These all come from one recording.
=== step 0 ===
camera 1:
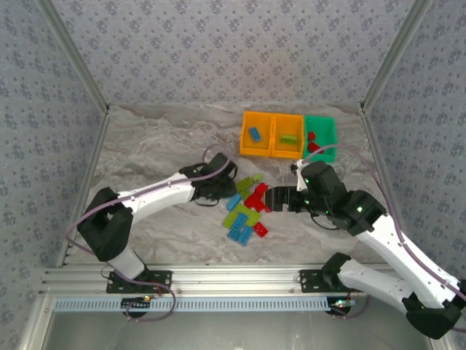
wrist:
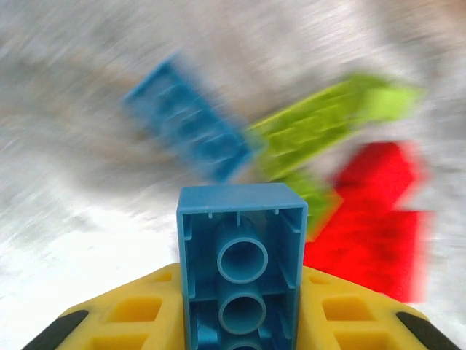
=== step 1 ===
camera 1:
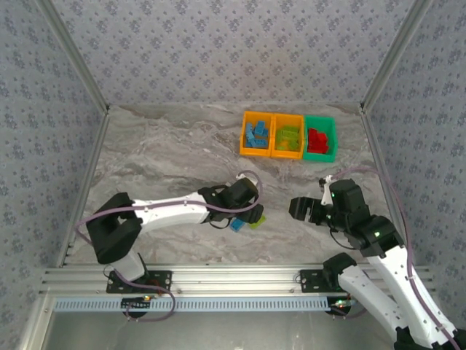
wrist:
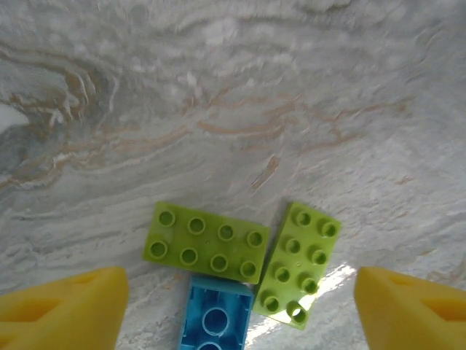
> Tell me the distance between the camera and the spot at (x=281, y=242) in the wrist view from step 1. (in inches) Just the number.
6.2
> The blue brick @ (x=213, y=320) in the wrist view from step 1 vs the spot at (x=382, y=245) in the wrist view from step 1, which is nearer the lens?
blue brick @ (x=213, y=320) in the wrist view from step 1
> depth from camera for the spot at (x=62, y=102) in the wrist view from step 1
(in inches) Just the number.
6.3
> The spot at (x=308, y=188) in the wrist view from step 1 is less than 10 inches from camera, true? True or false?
true
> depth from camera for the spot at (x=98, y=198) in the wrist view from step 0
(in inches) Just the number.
5.9
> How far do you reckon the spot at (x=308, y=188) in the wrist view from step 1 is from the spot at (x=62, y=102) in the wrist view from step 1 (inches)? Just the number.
5.9
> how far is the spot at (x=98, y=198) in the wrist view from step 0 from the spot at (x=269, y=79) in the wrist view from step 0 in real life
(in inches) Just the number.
4.7
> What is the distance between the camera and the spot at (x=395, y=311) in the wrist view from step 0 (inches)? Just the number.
2.4
